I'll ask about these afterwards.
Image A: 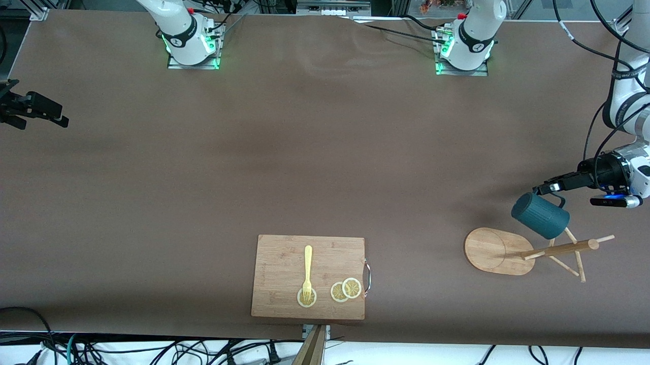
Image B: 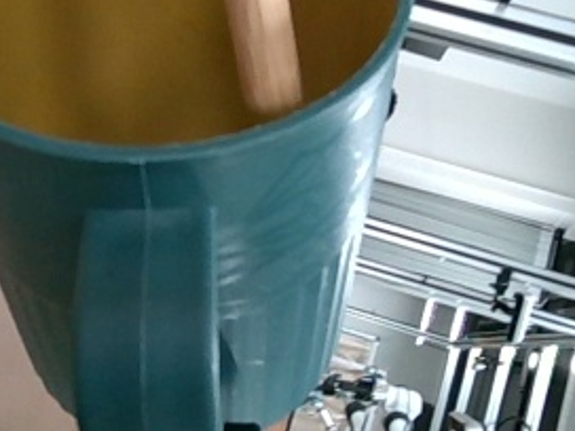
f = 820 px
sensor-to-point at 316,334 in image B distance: 5.9 inches.
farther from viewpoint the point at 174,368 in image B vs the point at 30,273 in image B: The point at 30,273 in image B.
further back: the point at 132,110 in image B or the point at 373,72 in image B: The point at 132,110 in image B.
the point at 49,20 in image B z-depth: 6.1 inches.
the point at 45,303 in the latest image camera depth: 5.0 inches.
